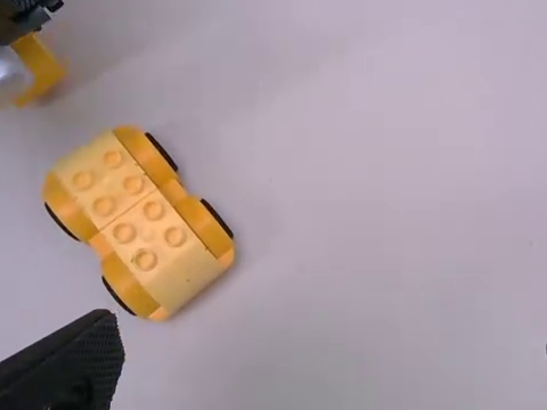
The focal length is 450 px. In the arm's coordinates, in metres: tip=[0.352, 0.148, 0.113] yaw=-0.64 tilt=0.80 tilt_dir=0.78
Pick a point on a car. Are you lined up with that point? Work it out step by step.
Car: at (115, 195)
Where the gripper would land if it went straight down: (293, 330)
Error right in the picture ~ -0.085 m
Error up in the picture ~ 0.059 m
Picture right, in the arm's axes = (cos(yaw), sin(yaw)) = (cos(-0.64), sin(-0.64)) = (0.802, -0.597)
Picture up, in the arm's axes = (-sin(yaw), cos(yaw)) = (0.597, 0.802)
Move = error right * picture right + error up * picture up = -0.085 * (0.802, -0.597) + 0.059 * (0.597, 0.802) = (-0.033, 0.098) m
Target = tip + move = (0.352, 0.148) + (-0.033, 0.098) = (0.319, 0.246) m
Distance to move = sqrt((-0.033)**2 + 0.098**2) = 0.103 m
Lined up (within 0.02 m)? 0.103 >= 0.02, so no
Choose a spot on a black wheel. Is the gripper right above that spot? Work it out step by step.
Black wheel: at (165, 155)
Where the gripper would land if it went straight down: (293, 330)
Error right in the picture ~ -0.072 m
Error up in the picture ~ 0.091 m
Picture right, in the arm's axes = (cos(yaw), sin(yaw)) = (cos(-0.64), sin(-0.64)) = (0.802, -0.597)
Picture up, in the arm's axes = (-sin(yaw), cos(yaw)) = (0.597, 0.802)
Move = error right * picture right + error up * picture up = -0.072 * (0.802, -0.597) + 0.091 * (0.597, 0.802) = (-0.003, 0.116) m
Target = tip + move = (0.352, 0.148) + (-0.003, 0.116) = (0.349, 0.264) m
Distance to move = sqrt((-0.003)**2 + 0.116**2) = 0.116 m
Lined up (within 0.02 m)? 0.116 >= 0.02, so no
